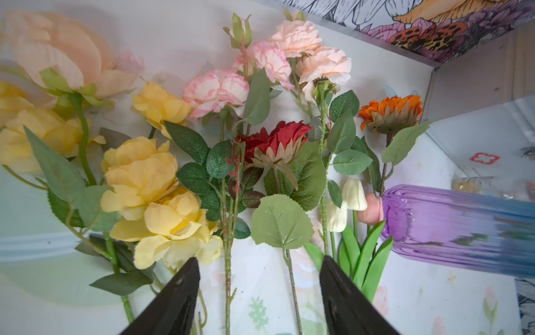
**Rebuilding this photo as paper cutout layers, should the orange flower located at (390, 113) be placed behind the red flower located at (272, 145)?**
yes

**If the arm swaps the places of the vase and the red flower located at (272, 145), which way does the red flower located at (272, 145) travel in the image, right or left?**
right

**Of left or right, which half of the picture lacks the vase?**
left

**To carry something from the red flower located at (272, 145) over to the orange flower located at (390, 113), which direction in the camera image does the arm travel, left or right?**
right

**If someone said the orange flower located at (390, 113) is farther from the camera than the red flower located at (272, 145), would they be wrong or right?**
right

